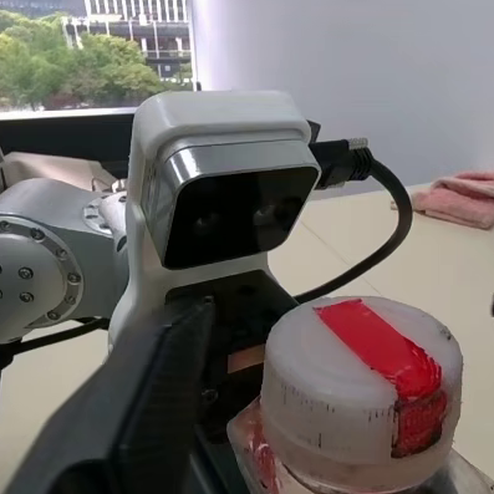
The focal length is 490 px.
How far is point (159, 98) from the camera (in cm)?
12.8
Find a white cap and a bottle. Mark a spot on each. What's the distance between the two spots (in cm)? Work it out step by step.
White cap: at (331, 411), depth ≈ 8.2 cm
Bottle: at (351, 467), depth ≈ 8.4 cm
Offset across the image ≈ 1.1 cm
Depth offset = 8.4 − 8.2 = 0.2 cm
Total distance = √(offset across the image² + depth offset²) = √(1.1² + 0.2²) = 1.1 cm
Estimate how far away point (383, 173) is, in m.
0.185
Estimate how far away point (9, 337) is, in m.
0.241
